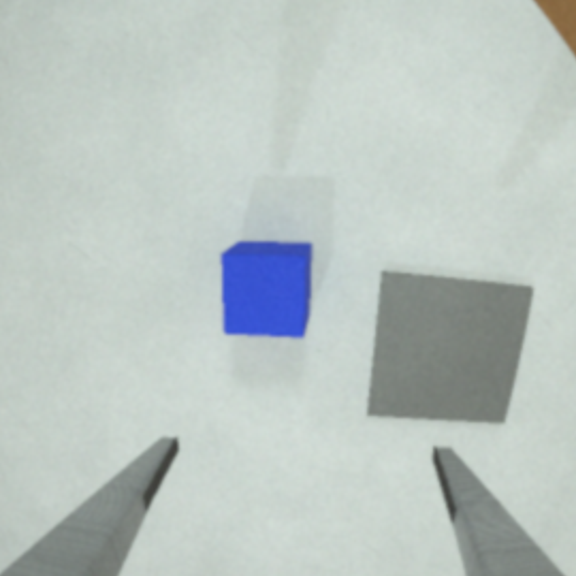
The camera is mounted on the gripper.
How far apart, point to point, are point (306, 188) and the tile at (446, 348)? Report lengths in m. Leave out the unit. 0.117
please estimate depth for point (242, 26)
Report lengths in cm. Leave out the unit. 23.5
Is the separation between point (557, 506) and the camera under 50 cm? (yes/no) yes
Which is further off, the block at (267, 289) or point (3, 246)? point (3, 246)
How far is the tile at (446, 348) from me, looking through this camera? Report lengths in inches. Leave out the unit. 10.2
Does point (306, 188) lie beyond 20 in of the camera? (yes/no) no
